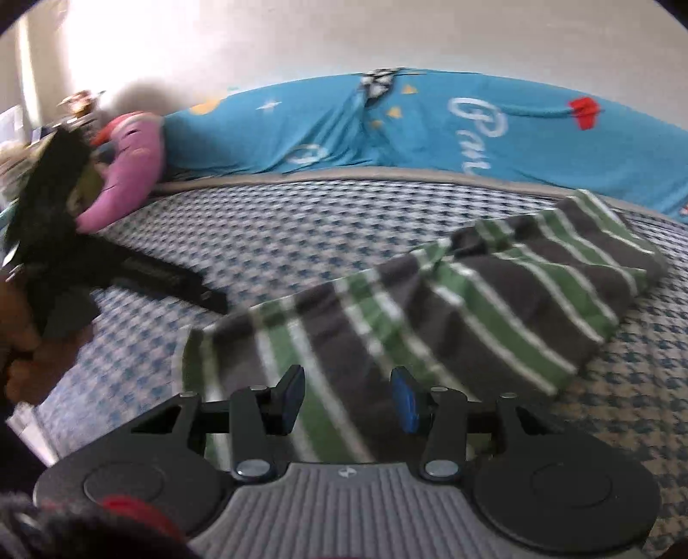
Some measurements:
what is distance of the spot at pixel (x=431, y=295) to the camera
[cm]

About 26.6 centimeters

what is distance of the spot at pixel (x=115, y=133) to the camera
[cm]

About 50.7 centimeters

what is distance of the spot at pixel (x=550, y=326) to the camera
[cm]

About 21.7 centimeters

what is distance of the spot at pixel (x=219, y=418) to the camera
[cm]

About 8.2 centimeters

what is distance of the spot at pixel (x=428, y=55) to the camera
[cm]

About 41.8 centimeters

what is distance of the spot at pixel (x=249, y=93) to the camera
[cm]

About 49.5 centimeters

